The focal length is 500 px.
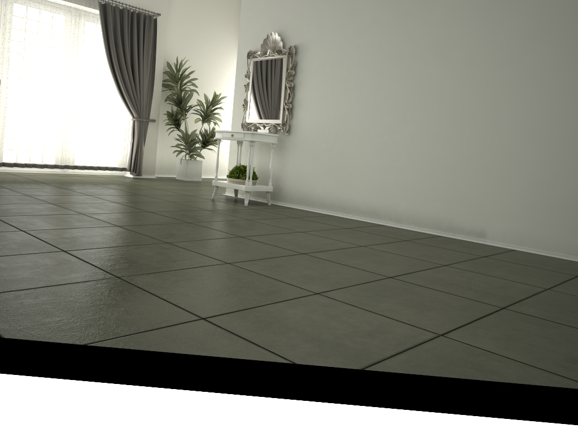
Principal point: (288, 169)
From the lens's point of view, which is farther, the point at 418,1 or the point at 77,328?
the point at 418,1

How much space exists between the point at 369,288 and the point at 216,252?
942mm

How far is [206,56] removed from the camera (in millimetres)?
9310

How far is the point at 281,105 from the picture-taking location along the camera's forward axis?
5707 millimetres

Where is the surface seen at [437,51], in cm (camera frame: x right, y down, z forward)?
(133, -106, 446)

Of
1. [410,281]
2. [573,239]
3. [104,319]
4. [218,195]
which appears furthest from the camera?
[218,195]

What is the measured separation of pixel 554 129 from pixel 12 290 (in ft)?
12.0

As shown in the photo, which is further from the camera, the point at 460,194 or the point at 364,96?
the point at 364,96

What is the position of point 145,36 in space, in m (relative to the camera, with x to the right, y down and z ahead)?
(-2.24, -2.08, 7.81)

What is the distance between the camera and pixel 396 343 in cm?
167

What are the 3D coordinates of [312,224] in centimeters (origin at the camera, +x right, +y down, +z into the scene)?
(21, 48, 439)

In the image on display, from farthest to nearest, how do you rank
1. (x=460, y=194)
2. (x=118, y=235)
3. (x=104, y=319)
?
(x=460, y=194)
(x=118, y=235)
(x=104, y=319)

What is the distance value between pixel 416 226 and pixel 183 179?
4.81 metres

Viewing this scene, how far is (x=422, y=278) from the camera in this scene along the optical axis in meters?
2.64

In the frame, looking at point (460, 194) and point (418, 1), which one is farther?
point (418, 1)

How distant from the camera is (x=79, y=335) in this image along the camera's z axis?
1506mm

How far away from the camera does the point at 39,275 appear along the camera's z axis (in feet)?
6.89

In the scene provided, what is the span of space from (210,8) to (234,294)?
812cm

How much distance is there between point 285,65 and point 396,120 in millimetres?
1604

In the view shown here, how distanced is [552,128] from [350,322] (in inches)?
109

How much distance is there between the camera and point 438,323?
191cm

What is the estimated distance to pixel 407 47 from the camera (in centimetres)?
468

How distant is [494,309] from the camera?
2.17 m
